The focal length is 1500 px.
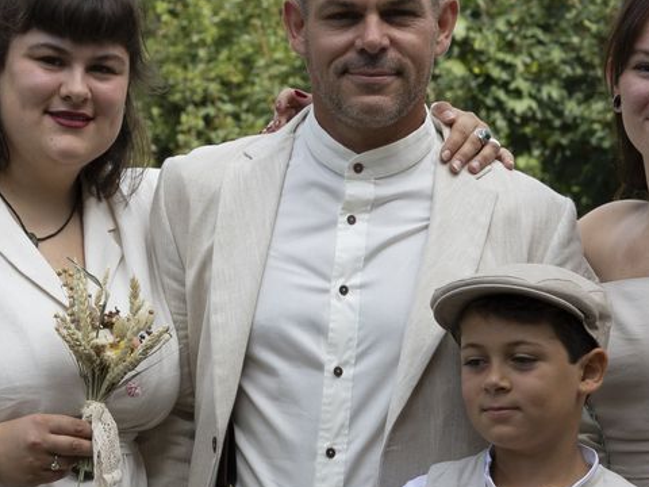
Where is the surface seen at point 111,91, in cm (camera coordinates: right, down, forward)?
(-63, -45, 445)

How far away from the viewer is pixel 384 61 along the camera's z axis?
14.1 ft

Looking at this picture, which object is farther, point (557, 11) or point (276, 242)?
point (557, 11)

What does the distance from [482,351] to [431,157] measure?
31.0 inches

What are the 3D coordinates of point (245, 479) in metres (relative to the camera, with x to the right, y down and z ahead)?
(-0.23, 0.67, 4.31)

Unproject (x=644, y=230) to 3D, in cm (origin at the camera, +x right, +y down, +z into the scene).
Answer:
(100, -4, 467)

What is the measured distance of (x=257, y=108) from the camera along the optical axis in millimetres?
11037

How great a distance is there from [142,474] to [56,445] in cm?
52

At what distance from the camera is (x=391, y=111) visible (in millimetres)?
4343

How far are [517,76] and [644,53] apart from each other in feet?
18.5

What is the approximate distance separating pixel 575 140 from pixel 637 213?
5450 millimetres

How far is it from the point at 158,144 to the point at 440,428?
8.88 m

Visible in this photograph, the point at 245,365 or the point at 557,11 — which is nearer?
the point at 245,365

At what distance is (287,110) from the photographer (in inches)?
196

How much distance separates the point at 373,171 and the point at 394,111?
224 millimetres

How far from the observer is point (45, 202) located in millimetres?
4566

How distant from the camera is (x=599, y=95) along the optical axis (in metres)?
10.1

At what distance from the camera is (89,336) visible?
4.01 metres

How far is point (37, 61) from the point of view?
14.4 ft

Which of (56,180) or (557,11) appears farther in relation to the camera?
(557,11)

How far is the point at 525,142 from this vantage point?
10.4 meters
